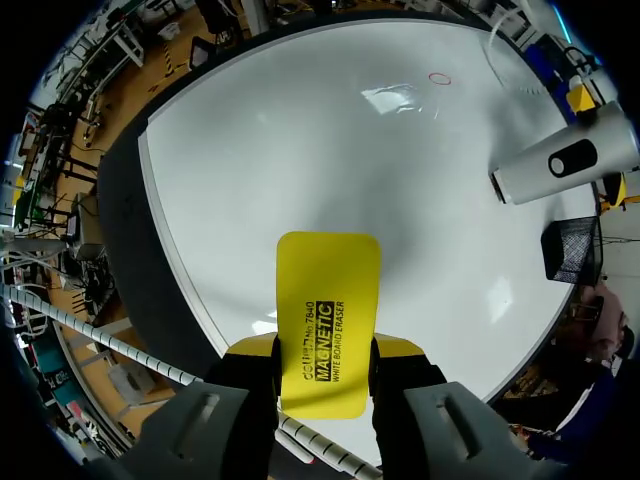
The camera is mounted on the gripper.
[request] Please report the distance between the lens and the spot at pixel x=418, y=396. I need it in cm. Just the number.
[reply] 5.1
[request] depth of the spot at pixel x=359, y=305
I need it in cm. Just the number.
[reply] 9.0
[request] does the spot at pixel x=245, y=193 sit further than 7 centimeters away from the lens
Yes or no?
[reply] yes
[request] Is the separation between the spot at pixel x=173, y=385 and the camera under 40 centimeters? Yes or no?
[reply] yes
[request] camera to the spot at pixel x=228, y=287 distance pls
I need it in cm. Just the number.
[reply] 17.2
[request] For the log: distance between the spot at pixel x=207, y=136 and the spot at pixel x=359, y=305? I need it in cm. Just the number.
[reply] 21.5
